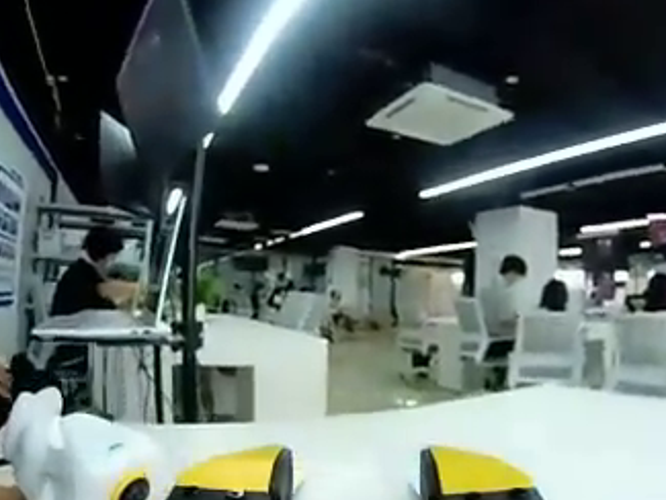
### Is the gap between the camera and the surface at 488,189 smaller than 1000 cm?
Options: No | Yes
Yes

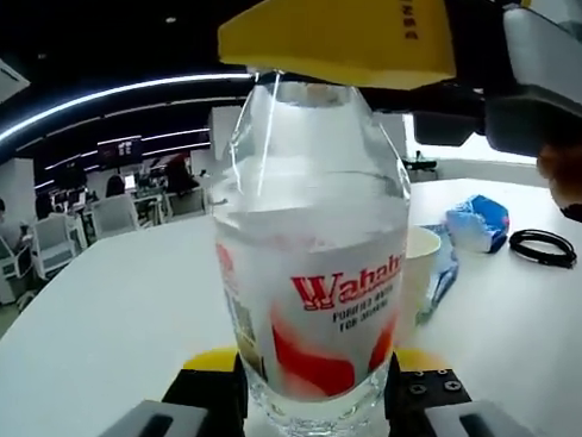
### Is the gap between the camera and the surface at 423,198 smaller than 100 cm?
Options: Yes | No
Yes

